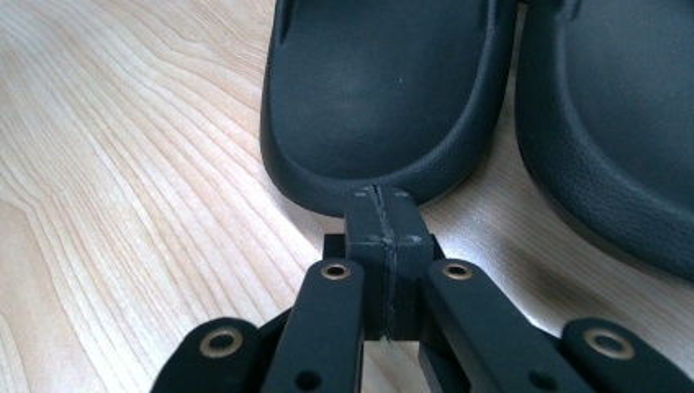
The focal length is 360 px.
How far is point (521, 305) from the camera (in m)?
0.106
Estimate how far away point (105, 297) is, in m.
0.135
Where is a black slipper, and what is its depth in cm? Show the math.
Pixel: (387, 72)
Edges: (262, 108), (500, 108)
Apparent size = 500 − 262 = 238 px
Real size ≈ 7.8 cm
Distance from the camera = focal length × real size / apparent size = 360 × 7.8 / 238 = 11.8 cm
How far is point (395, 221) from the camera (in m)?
0.080
